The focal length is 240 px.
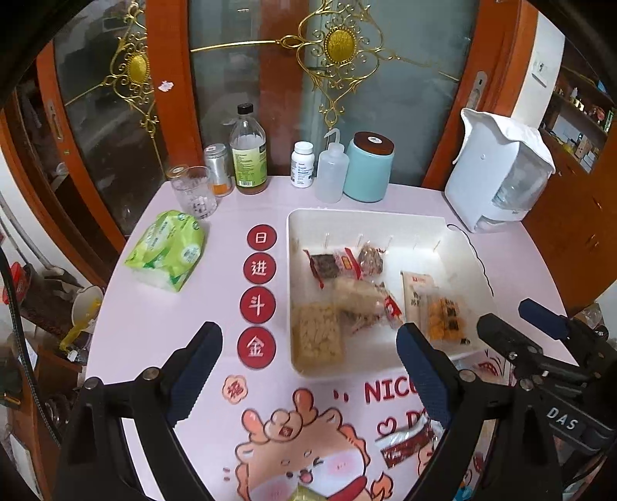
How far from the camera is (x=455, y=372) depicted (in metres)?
0.07

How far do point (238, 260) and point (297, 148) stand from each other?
25.8 centimetres

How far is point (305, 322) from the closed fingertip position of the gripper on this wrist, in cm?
18.0

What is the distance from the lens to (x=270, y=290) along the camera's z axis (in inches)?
14.47

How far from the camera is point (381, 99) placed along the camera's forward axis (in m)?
0.42

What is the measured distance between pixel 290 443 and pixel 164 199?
55.2 centimetres

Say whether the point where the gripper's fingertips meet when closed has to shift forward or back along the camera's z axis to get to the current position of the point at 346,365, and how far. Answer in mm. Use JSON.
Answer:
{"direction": "forward", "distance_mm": 174}

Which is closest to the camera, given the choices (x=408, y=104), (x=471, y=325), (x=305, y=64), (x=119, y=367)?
(x=119, y=367)

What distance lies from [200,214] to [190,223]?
0.251ft

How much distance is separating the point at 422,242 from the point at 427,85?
37.1 cm

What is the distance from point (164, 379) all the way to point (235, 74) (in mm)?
525

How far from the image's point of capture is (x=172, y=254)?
35.3 centimetres

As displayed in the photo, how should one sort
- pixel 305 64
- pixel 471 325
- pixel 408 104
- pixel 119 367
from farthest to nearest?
pixel 408 104 → pixel 305 64 → pixel 471 325 → pixel 119 367

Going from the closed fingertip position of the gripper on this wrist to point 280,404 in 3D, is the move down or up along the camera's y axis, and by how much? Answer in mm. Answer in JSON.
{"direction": "down", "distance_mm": 152}

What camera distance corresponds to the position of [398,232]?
402 mm

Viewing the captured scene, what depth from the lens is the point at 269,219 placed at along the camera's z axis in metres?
0.46

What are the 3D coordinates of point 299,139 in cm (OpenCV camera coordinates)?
(-1.6, -28.7, 50.6)

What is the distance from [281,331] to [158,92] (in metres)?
0.54

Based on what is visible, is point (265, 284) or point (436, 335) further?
point (265, 284)

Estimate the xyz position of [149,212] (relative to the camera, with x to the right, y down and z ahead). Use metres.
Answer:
(-0.358, -0.111, 0.450)

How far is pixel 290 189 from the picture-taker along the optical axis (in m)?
0.52

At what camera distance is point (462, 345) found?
275 mm

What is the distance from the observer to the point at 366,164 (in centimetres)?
43.5

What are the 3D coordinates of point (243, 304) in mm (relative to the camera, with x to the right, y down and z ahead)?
(-96, 66, 351)

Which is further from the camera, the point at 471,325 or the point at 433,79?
the point at 433,79

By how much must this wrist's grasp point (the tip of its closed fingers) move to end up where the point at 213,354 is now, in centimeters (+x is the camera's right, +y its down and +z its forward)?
(-4.2, 0.8, -3.3)

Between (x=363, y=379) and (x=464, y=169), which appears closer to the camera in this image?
(x=363, y=379)
